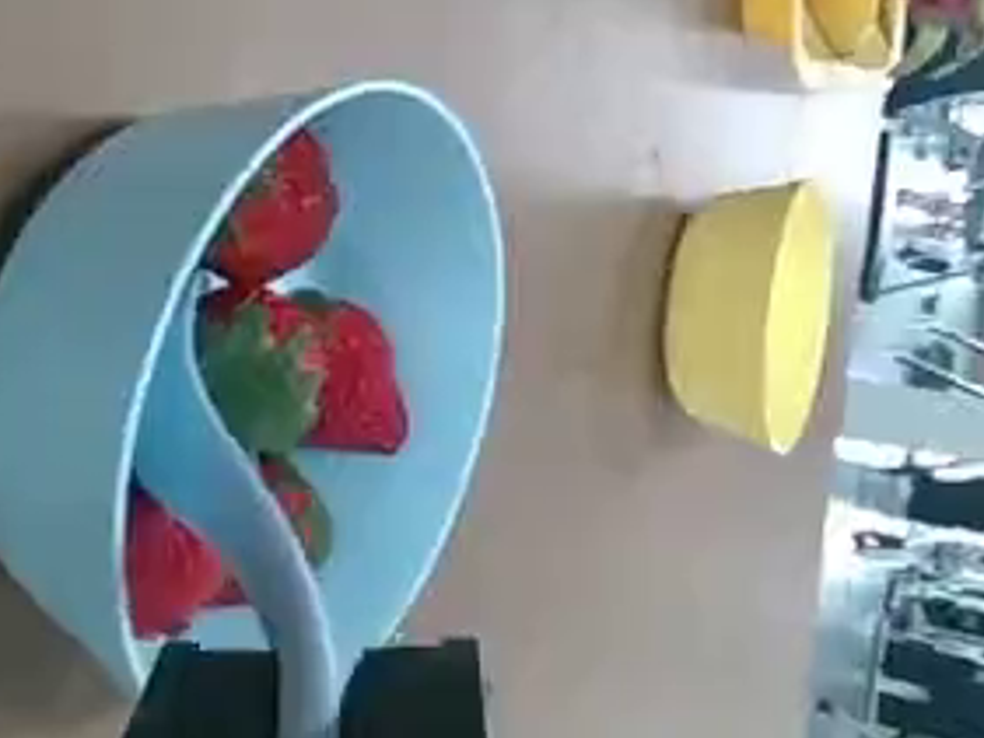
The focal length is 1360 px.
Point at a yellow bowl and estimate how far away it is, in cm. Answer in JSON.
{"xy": [751, 278], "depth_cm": 53.2}
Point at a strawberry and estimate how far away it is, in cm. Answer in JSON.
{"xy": [281, 215], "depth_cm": 24.7}
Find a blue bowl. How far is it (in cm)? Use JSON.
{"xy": [82, 375], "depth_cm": 19.6}
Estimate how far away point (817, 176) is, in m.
0.793
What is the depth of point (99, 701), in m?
0.270
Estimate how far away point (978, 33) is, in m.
0.712
